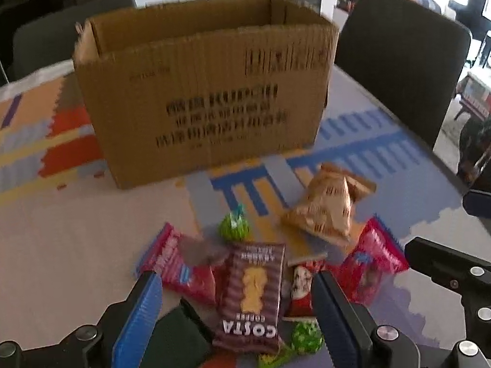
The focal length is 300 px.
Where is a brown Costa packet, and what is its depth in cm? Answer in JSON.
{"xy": [249, 308], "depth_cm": 20.3}
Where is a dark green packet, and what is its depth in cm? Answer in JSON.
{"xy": [182, 340], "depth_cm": 19.7}
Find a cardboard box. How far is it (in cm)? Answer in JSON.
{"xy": [192, 85], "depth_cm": 22.8}
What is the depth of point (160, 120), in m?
0.246
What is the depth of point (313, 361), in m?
0.193
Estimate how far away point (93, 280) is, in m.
0.235
